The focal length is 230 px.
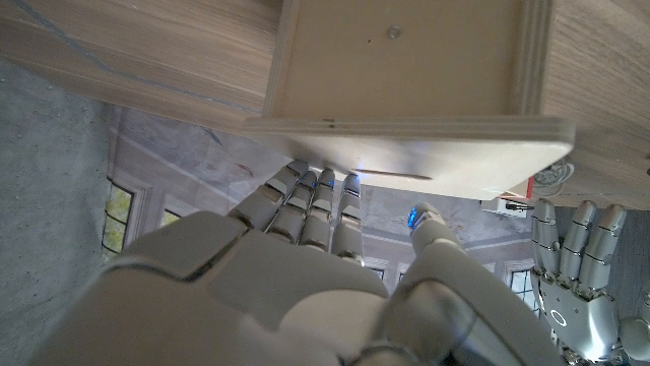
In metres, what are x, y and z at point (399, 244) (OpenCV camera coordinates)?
(0.260, 0.184, 0.831)

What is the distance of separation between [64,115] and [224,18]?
2.148 ft

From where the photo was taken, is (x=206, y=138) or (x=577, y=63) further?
(x=206, y=138)

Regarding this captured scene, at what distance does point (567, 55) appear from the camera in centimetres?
20.5

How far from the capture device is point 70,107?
1.920 ft

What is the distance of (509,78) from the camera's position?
0.078 metres

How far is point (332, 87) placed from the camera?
10.6 centimetres

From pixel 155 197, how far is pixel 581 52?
898mm

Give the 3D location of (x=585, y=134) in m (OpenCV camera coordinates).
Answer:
(0.381, -0.077, 0.335)

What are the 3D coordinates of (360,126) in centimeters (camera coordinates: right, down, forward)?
(1.2, -2.3, 8.7)

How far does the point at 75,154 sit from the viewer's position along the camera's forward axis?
617mm

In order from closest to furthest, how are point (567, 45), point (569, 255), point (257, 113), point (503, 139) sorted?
1. point (503, 139)
2. point (567, 45)
3. point (569, 255)
4. point (257, 113)

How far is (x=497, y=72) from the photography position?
79 millimetres

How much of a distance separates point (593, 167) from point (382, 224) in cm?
52.4

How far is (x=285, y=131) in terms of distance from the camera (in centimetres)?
10.2

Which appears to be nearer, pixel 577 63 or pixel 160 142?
pixel 577 63

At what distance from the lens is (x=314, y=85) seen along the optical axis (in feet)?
0.361

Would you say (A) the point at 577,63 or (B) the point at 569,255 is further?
(B) the point at 569,255

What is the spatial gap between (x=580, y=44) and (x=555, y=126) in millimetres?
224

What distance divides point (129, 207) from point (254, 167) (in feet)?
1.227

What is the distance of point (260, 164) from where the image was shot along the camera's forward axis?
2.432ft

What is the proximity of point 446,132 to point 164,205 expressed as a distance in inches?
32.09

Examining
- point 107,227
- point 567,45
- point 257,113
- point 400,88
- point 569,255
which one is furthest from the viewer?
point 107,227
